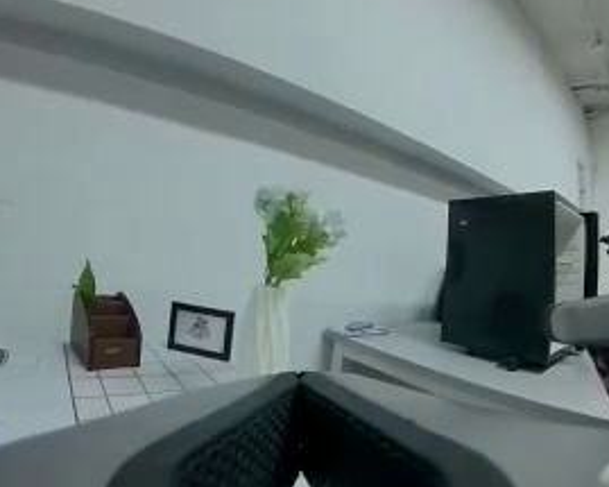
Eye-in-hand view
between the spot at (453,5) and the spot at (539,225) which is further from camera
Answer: spot at (453,5)
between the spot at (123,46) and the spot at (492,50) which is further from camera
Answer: spot at (492,50)
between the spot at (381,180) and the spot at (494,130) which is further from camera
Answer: spot at (494,130)
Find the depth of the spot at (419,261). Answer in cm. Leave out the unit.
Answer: 153
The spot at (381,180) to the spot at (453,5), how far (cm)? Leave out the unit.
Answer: 113
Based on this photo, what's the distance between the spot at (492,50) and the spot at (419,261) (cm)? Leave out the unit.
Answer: 143
